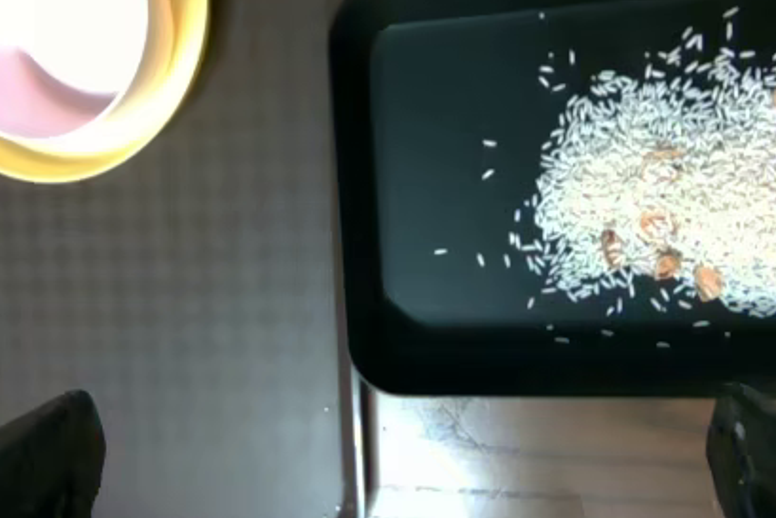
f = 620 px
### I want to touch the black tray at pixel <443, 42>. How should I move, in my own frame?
The three-part move needed to put the fingertips on the black tray at pixel <443, 42> is 2.3 centimeters right, 2.4 centimeters up and 24.0 centimeters forward.

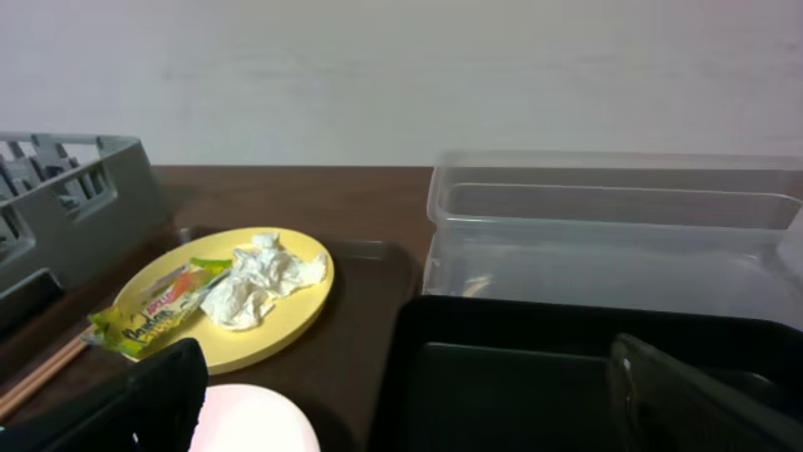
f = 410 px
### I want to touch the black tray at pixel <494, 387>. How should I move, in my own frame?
The three-part move needed to put the fingertips on the black tray at pixel <494, 387> is 6.6 centimeters right, 14.7 centimeters down and 13.6 centimeters forward.

